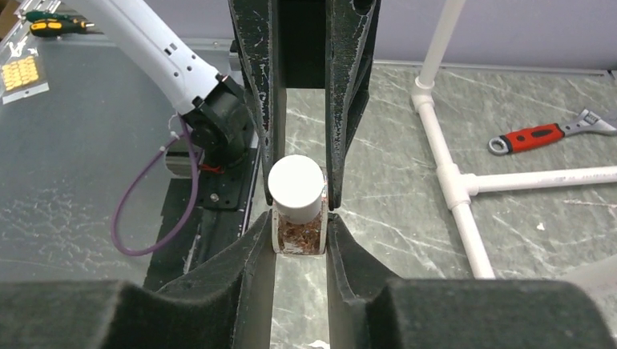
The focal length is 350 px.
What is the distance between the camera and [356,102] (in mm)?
152

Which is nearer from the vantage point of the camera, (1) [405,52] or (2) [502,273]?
(2) [502,273]

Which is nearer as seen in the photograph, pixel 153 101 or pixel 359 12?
pixel 359 12

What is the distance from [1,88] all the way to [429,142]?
0.80m

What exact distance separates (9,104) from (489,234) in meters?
0.86

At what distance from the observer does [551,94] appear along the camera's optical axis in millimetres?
641

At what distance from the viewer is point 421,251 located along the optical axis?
19.28 inches

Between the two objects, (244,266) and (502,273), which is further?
(502,273)

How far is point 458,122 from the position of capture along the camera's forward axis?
0.61m

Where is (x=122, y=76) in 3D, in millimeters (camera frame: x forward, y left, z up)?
(677, 362, 191)

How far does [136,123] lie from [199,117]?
23.4cm

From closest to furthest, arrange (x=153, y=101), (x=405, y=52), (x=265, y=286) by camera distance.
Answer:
(x=265, y=286) → (x=153, y=101) → (x=405, y=52)

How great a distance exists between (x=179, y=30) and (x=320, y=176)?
0.76 m

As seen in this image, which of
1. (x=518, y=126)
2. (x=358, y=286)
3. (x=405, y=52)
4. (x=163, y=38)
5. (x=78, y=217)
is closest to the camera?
(x=358, y=286)

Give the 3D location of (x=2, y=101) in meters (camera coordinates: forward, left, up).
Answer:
(0.651, 0.570, 0.137)

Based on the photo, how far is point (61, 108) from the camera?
0.64m

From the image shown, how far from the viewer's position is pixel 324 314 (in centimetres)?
44.9

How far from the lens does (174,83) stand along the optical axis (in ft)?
1.40

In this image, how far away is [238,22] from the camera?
0.14 m

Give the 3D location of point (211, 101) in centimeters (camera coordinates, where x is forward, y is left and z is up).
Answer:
(44.8, 12.4, 9.4)

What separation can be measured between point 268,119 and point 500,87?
0.65 m

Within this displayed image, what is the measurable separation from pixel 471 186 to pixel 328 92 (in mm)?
440

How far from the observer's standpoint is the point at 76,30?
0.74 metres
